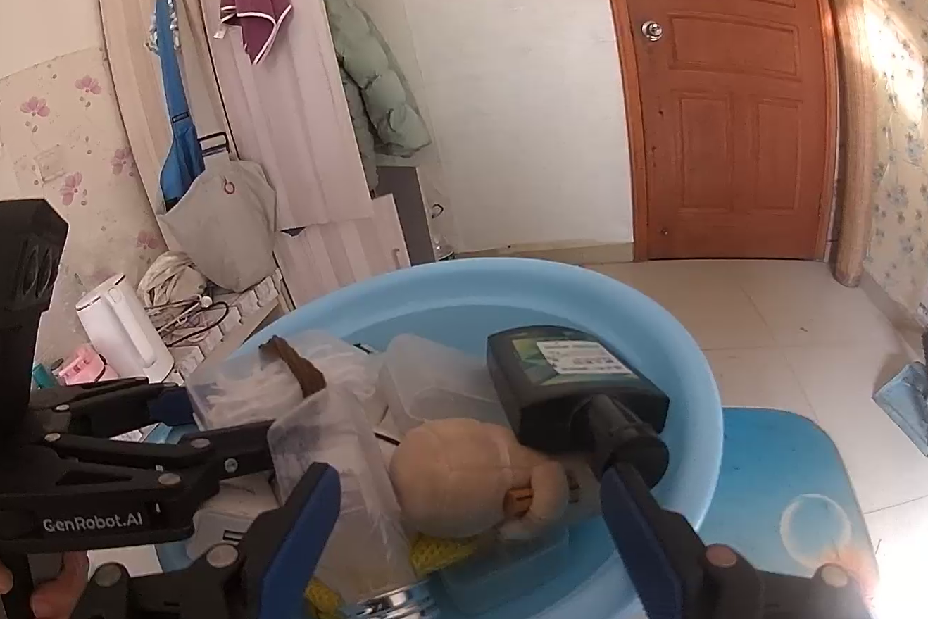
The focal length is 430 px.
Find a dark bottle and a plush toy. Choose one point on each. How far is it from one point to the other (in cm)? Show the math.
Dark bottle: at (567, 385), depth ~ 15.2 cm
Plush toy: at (468, 477), depth ~ 13.6 cm
Offset in the image plane ~ 4.5 cm
Depth offset = 15.2 - 13.6 = 1.6 cm
Distance = sqrt(offset in the image plane**2 + depth offset**2) = sqrt(4.5**2 + 1.6**2) = 4.8 cm
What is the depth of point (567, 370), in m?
0.165
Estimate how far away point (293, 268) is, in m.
1.056
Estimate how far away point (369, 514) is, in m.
0.125
